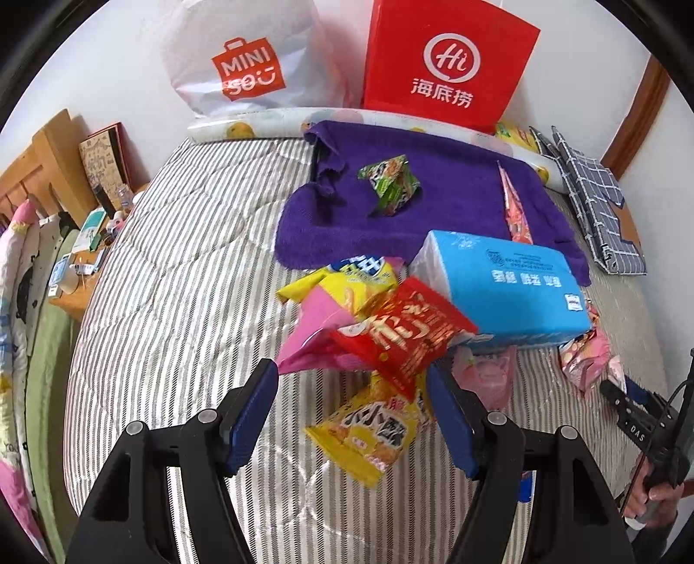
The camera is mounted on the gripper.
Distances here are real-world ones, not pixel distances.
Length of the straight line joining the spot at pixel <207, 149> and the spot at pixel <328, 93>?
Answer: Going straight from the spot at pixel <207, 149> to the spot at pixel <328, 93> covers 19.6 cm.
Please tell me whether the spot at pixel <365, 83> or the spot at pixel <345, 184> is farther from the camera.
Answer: Comparing how far the spot at pixel <365, 83> and the spot at pixel <345, 184> are from the camera, the farther is the spot at pixel <365, 83>.
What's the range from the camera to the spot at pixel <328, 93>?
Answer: Measured from the camera, the spot at pixel <328, 93> is 30.6 cm away.
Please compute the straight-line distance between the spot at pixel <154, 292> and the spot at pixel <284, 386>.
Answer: The distance from the spot at pixel <154, 292> to the spot at pixel <284, 386> is 15.2 cm.
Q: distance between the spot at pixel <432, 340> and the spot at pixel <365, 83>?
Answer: The straight-line distance between the spot at pixel <432, 340> and the spot at pixel <365, 83> is 41.1 cm.
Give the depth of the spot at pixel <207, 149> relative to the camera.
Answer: The spot at pixel <207, 149> sits 30.6 cm from the camera.
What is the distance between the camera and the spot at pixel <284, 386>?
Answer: From the lens, the spot at pixel <284, 386> is about 17.5 cm away.
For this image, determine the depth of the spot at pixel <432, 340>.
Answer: The spot at pixel <432, 340> lies at roughly 13.0 cm from the camera.
